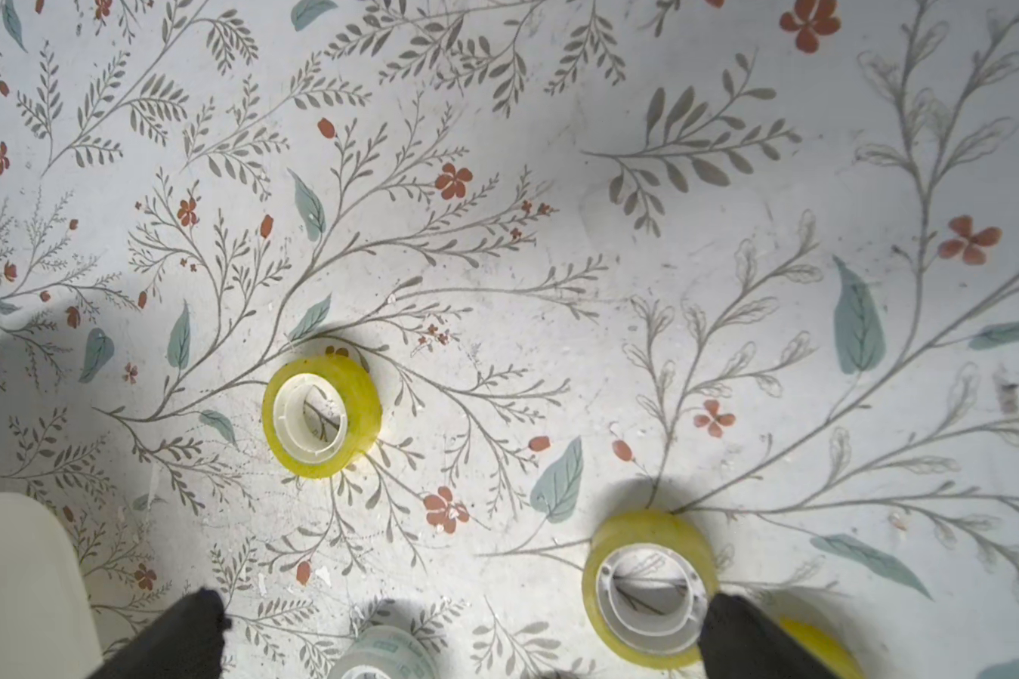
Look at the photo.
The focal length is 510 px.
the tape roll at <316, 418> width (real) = 5.1 cm
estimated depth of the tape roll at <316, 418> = 23.3 cm
